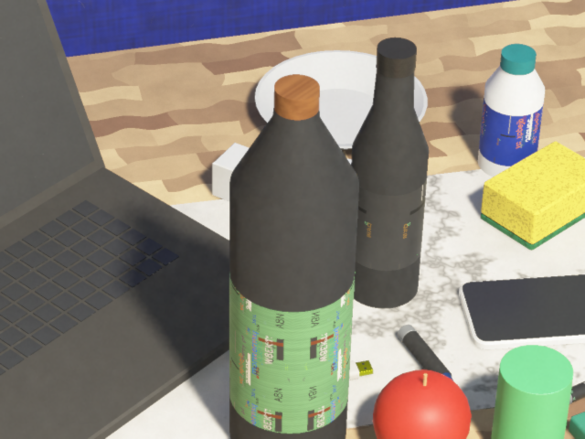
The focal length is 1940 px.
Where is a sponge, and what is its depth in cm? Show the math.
Pixel: (537, 196)
Edges: (518, 163), (559, 233)
Size in pixels = √((559 − 518)² + (233 − 163)²) = 81 px
Actual size ≈ 7.0 cm
Distance = focal length × actual size ÷ size in pixels = 1940 × 7.0 ÷ 81 = 167.7 cm
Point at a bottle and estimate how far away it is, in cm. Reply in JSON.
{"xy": [390, 183], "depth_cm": 149.4}
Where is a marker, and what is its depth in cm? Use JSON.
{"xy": [421, 350], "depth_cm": 151.4}
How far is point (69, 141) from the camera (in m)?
1.669
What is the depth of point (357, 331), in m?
1.550
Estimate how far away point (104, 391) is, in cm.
147.2
